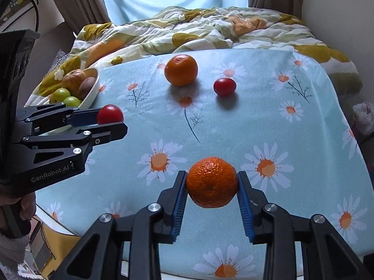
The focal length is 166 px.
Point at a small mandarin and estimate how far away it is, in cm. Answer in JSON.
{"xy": [211, 182], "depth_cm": 9.9}
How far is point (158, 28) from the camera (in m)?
0.784
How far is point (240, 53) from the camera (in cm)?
31.4
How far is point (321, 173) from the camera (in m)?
0.170
